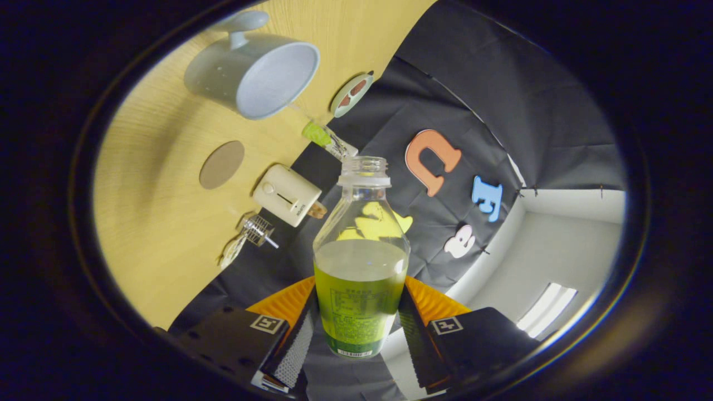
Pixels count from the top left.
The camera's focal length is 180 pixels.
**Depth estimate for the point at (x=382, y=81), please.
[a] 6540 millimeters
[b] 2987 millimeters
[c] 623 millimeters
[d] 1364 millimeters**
c

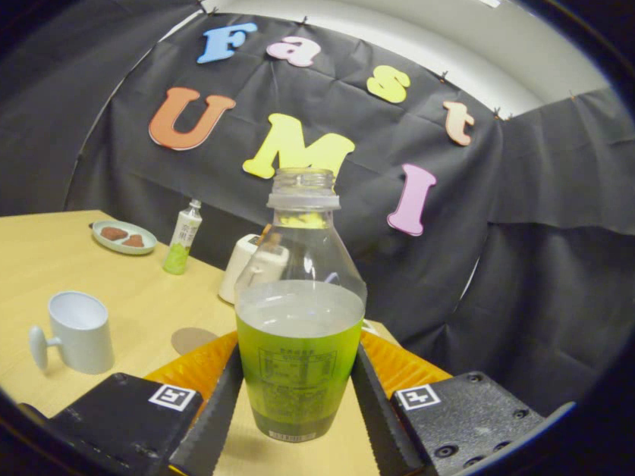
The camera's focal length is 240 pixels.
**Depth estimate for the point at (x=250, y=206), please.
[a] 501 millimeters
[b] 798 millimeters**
b

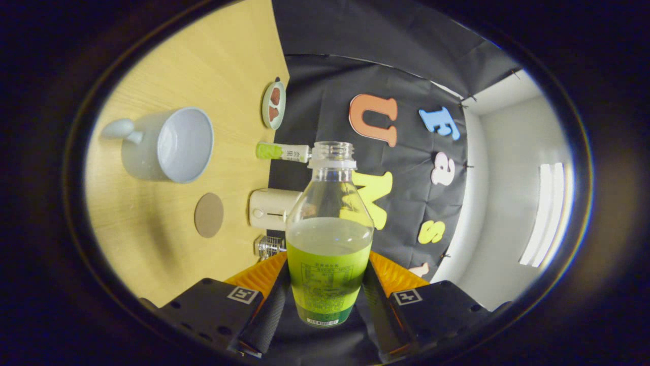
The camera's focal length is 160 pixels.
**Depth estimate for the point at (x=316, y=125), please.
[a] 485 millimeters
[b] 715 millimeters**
b

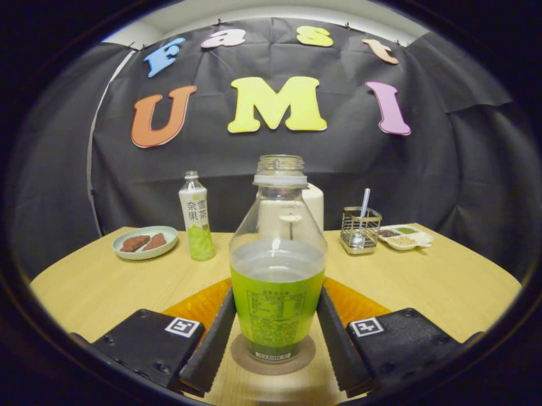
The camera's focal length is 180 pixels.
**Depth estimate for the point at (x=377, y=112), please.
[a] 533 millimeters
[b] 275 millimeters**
a

